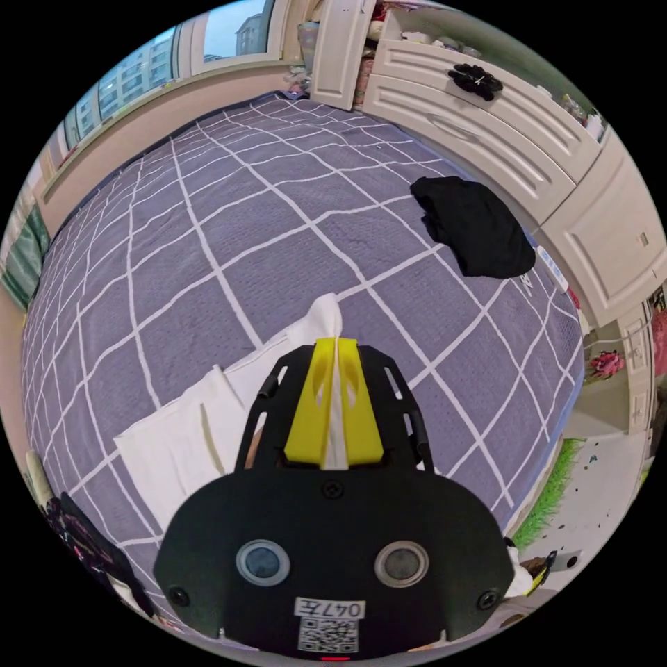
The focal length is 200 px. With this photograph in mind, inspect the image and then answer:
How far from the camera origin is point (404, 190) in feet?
1.478

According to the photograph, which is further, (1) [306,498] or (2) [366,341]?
(2) [366,341]

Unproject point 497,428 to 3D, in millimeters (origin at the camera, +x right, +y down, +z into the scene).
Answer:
(309, 170, 271)

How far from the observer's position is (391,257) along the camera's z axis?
13.78 inches

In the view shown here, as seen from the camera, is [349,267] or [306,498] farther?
[349,267]

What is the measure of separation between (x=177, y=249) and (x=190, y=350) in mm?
246

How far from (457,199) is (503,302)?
1.069 feet

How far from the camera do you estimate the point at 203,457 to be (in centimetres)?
19.7

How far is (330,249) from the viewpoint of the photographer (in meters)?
0.339

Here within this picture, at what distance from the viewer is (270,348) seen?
0.890 feet

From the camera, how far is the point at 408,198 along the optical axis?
17.19 inches

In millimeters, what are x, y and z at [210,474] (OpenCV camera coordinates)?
(-167, 182, 191)

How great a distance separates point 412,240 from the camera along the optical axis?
14.74 inches

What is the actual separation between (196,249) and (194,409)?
0.307 m

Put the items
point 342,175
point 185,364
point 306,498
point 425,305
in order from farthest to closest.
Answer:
point 342,175 → point 425,305 → point 185,364 → point 306,498

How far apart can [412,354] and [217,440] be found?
310 millimetres

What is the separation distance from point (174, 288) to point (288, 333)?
0.248 m

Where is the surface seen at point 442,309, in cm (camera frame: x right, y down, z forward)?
(20.0, -5.4, 32.9)

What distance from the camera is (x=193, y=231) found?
0.328m

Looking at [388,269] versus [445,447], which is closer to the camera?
[445,447]

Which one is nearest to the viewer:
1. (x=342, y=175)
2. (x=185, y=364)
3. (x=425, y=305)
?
(x=185, y=364)

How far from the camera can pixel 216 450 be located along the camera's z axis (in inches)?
8.13

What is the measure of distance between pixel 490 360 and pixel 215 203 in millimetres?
707
